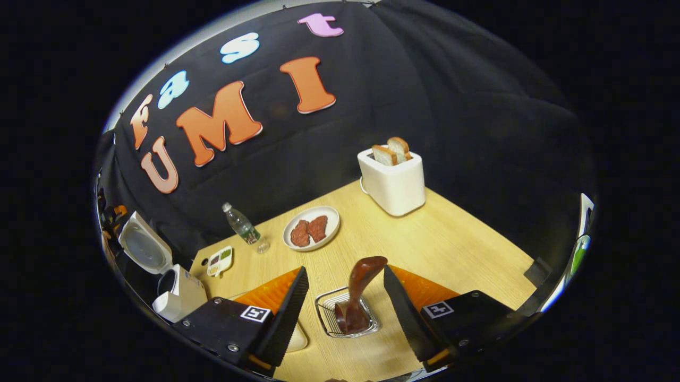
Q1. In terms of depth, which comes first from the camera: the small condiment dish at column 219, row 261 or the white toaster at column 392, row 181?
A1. The white toaster, by the look of it.

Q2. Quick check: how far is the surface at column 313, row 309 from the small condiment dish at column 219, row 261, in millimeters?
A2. Estimated: 508 millimeters.

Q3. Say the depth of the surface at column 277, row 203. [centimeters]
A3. The camera is 72.4 centimeters from the surface at column 277, row 203.

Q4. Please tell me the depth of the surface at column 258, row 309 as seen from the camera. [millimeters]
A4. Depth: 66 millimeters.

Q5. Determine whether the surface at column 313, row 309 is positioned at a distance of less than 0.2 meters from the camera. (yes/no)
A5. no

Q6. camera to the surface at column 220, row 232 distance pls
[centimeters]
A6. Depth: 72.7 centimeters.

